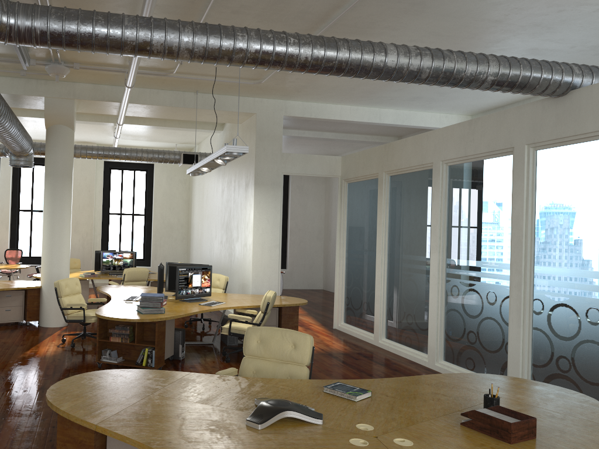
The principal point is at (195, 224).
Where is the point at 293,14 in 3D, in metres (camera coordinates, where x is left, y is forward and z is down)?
(-1.15, 6.11, -2.48)

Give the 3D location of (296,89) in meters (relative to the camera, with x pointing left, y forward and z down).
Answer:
(-1.80, 9.27, -2.42)

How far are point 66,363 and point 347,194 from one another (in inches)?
243

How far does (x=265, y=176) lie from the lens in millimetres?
9971

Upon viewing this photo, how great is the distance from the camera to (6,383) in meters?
6.05

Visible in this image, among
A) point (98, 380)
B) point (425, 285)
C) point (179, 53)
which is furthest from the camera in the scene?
point (425, 285)

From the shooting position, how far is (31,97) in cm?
927

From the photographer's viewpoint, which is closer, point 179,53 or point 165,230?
point 179,53

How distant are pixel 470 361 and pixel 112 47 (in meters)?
5.84

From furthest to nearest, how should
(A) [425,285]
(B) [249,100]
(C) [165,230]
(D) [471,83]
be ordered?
(C) [165,230]
(B) [249,100]
(A) [425,285]
(D) [471,83]

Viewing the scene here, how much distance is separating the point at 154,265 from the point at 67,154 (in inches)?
293

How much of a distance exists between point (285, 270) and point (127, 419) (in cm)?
1472

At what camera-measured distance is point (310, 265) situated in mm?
17494

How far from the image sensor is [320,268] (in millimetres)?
17567

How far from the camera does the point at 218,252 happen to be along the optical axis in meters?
12.6

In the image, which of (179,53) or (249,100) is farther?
(249,100)

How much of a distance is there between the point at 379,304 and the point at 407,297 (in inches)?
27.8

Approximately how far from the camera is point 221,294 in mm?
9086

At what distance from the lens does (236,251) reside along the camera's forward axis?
36.1 ft

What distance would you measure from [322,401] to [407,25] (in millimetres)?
4936

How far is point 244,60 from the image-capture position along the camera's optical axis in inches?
184

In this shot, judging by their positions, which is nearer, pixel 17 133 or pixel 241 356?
pixel 241 356

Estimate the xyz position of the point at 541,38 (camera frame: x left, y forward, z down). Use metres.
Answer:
(-4.41, 6.61, -2.37)
